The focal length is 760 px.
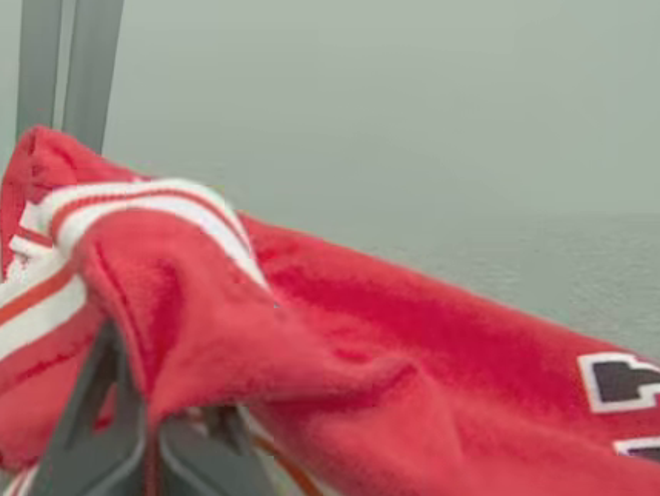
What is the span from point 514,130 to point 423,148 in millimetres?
107

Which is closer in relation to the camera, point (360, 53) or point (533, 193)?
point (360, 53)

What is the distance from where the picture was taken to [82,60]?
0.596 metres

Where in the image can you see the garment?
(373, 445)

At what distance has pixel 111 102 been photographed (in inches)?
24.66

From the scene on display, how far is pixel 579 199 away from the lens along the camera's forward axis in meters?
0.978

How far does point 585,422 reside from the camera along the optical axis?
0.176m

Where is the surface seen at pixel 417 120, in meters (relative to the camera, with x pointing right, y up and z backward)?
(0.080, 0.123, -0.792)

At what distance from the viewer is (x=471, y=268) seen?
0.412m

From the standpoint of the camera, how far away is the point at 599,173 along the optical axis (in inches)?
38.04

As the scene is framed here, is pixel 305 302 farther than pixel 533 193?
No

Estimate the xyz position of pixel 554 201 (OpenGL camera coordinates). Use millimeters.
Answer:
(246, 52, -957)

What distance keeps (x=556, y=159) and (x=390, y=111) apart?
241 mm

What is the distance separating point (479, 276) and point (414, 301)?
220 mm

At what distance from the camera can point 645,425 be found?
175 mm

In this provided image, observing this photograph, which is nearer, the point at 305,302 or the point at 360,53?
the point at 305,302

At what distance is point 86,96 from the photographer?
613 mm

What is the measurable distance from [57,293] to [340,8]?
600 mm
